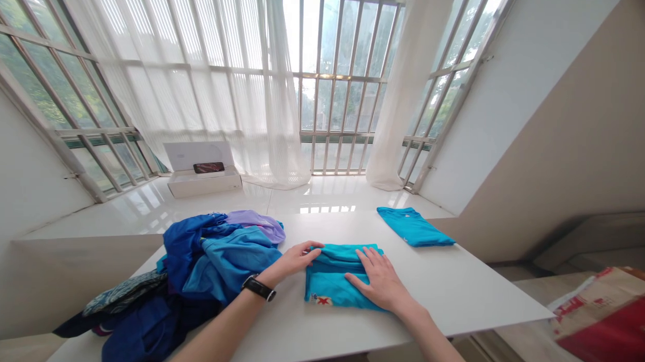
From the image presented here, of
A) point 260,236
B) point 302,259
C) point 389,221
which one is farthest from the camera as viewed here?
point 389,221

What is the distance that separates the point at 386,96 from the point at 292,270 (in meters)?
1.228

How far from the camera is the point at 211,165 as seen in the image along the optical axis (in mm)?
1026

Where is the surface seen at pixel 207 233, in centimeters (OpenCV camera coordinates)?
(-26.8, 16.0, 35.4)

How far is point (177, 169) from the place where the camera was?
94.5 centimetres

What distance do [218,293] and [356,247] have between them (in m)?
0.342

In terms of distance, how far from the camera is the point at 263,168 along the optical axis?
113.1 cm

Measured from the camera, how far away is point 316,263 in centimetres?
40.4

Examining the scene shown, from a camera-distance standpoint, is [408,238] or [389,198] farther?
[389,198]

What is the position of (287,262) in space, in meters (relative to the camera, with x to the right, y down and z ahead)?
(-0.077, 0.231, 0.338)

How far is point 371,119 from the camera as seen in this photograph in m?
1.147

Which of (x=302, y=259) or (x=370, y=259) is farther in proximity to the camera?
(x=370, y=259)

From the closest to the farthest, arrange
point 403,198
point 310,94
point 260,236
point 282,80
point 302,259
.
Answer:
point 302,259 < point 260,236 < point 282,80 < point 310,94 < point 403,198

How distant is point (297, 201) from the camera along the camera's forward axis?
1452 mm

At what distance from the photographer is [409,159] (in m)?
1.124

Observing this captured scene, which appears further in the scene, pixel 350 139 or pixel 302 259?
pixel 350 139

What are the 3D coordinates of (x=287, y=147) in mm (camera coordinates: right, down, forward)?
(-245, -306, 1086)

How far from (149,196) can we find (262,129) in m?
1.069

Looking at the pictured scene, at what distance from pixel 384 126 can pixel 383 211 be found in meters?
0.757

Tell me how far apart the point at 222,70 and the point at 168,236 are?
106.4 centimetres

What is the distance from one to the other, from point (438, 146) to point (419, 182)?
29.0 centimetres

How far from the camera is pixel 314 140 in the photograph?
1.145 metres

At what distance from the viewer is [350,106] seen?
43.34 inches
